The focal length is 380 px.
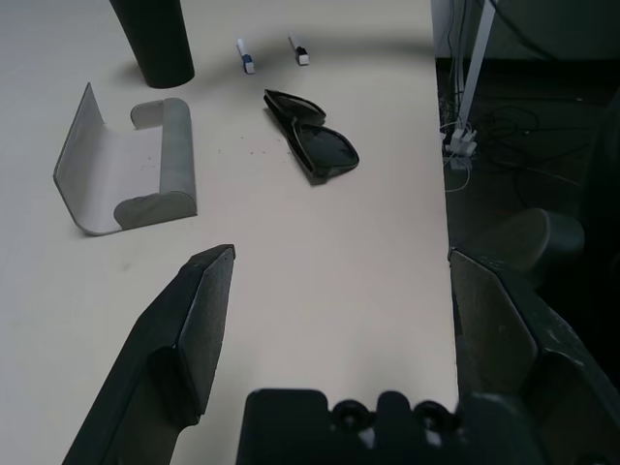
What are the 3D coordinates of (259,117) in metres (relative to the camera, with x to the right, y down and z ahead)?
(-0.050, -0.115, 0.379)

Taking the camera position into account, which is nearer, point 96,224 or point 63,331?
point 63,331

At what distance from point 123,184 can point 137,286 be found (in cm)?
11.2

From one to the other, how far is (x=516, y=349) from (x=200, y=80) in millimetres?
459

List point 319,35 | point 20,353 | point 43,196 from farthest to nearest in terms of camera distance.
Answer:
point 319,35
point 43,196
point 20,353

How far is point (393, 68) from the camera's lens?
43.9cm

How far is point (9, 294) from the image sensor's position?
0.239 metres

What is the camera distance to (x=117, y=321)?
0.220 m

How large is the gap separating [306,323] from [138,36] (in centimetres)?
36.7

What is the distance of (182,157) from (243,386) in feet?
0.621

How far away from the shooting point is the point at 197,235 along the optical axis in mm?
266

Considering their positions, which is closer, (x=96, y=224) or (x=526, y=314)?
(x=526, y=314)

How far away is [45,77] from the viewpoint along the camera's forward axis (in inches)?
19.18

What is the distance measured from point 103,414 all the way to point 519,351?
3.22 inches

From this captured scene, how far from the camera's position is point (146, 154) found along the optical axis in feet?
1.124

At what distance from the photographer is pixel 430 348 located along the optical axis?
19.4cm

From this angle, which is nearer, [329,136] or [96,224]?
[96,224]

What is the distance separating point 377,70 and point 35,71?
1.487 ft

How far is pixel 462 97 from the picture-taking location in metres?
1.652

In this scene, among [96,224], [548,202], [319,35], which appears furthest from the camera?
[548,202]

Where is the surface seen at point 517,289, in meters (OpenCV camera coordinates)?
(0.048, 0.013, 0.087)

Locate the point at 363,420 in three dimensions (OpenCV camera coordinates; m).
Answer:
(0.008, 0.028, 0.056)

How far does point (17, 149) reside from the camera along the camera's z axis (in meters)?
0.365
